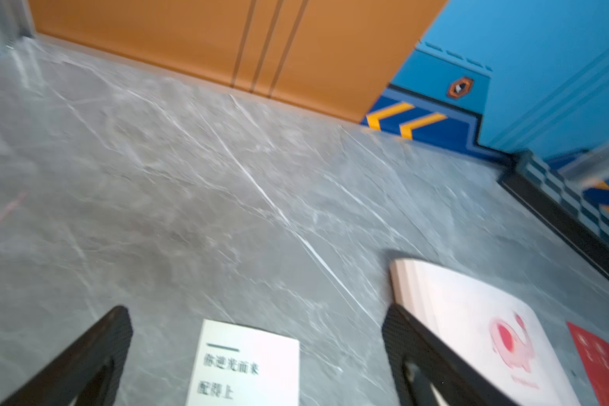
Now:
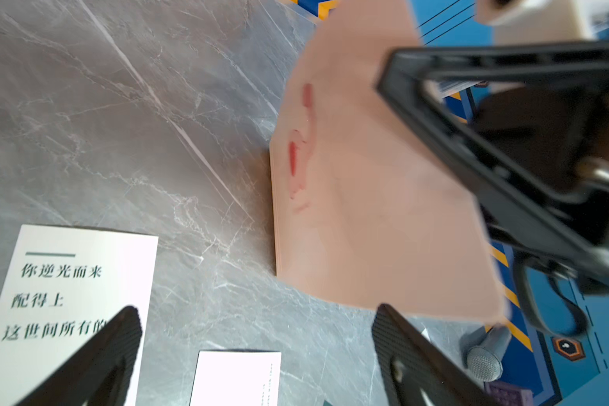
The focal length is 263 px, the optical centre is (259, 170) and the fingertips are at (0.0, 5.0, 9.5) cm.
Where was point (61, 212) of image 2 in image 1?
[228, 310]
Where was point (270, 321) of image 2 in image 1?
out of view
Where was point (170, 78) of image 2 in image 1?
[293, 201]
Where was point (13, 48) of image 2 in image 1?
[201, 193]
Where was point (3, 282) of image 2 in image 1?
[192, 368]
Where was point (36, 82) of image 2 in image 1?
[212, 213]
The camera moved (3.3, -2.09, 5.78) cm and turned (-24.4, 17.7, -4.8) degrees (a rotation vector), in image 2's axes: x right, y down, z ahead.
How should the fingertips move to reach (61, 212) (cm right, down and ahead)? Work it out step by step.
Match in image 1: (228, 310)
Lens distortion: small
Without the rotation = (228, 310) rotated by (24.4, -17.7, 4.8) degrees = (141, 186)
Disparity in x = 141 - 61 = 80 px
Pixels from centre = 141 - 259 = -118 px
Depth = (focal length × move right - pixels from centre × move ahead) / disparity = (263 × 3.3 - (-118) × 5.78) / 80 = (867.9 - (-682.04)) / 80 = 1549.94 / 80 = 19.4 cm
Right of the camera ≈ -14.6 cm
Down from the camera ≈ 2.9 cm
Offset = (right, down, depth) - fingertips = (-14.6, 2.9, 19.4) - (0.0, 5.0, 9.5) = (-14.6, -2.1, 9.9) cm
Between the fingers? no
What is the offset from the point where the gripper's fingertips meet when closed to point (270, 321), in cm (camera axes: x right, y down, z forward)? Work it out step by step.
Match in image 1: out of view, so can't triangulate
Depth ≈ 27.5 cm
Right of the camera ≈ 1.2 cm
Down from the camera ≈ 14.8 cm
Offset = (right, down, depth) - fingertips = (1.2, 14.8, 27.5) - (0.0, 5.0, 9.5) = (1.2, 9.8, 18.0) cm
Between the fingers? no
